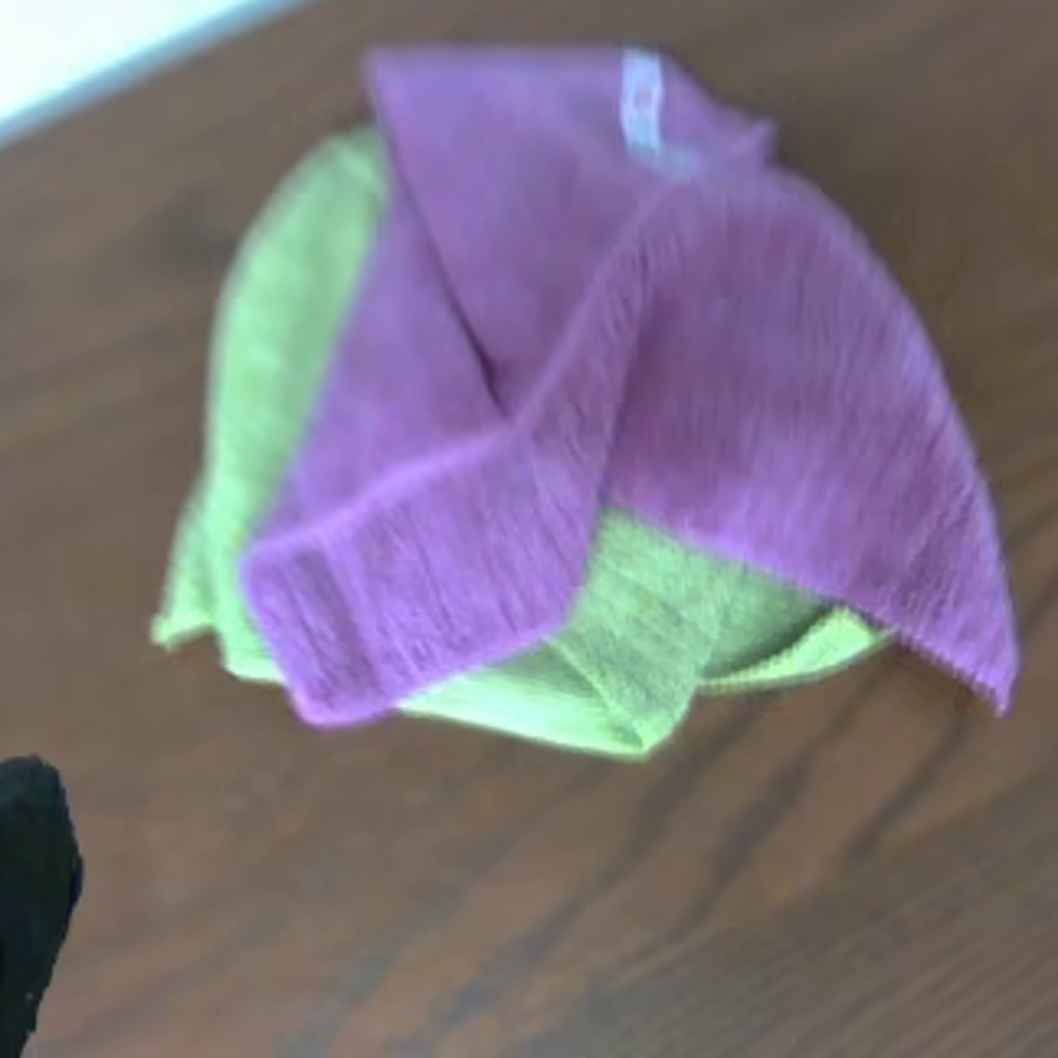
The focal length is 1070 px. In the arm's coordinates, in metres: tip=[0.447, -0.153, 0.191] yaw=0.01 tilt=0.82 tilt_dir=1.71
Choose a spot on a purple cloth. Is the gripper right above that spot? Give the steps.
Purple cloth: at (633, 342)
Going straight down, the gripper lands at: (688, 876)
Gap right in the picture ~ -0.006 m
Gap up in the picture ~ 0.123 m
Picture right, in the arm's axes = (cos(yaw), sin(yaw)) = (cos(0.01), sin(0.01)) = (1.000, 0.010)
Picture up, in the arm's axes = (-sin(yaw), cos(yaw)) = (-0.010, 1.000)
Move = gap right * picture right + gap up * picture up = -0.006 * (1.000, 0.010) + 0.123 * (-0.010, 1.000) = (-0.007, 0.123) m
Goal = tip + move = (0.447, -0.153) + (-0.007, 0.123) = (0.440, -0.030) m
Length of the move = sqrt((-0.007)**2 + 0.123**2) = 0.123 m
Lined up (within 0.02 m)? 0.123 >= 0.02, so no
